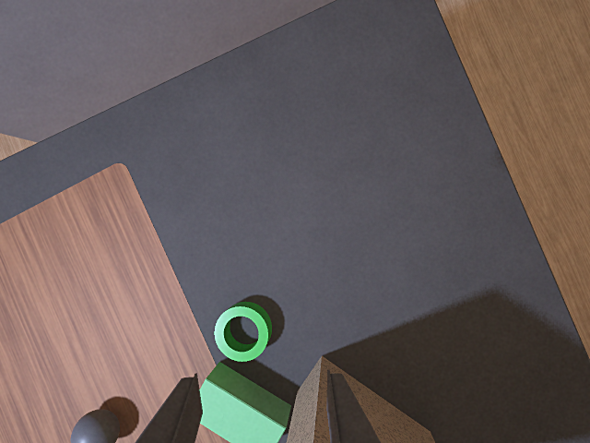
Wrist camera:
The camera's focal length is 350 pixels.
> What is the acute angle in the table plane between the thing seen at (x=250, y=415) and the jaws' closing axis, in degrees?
approximately 30°
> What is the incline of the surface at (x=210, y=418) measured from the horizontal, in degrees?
approximately 0°
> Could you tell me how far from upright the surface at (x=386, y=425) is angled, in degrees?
approximately 0°
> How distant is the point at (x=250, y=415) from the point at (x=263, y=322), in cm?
approximately 7.5 centimetres
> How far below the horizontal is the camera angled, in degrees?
approximately 84°
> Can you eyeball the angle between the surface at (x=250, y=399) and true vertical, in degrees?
approximately 0°
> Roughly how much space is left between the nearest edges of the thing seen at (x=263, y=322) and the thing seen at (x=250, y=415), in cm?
approximately 1.7 centimetres
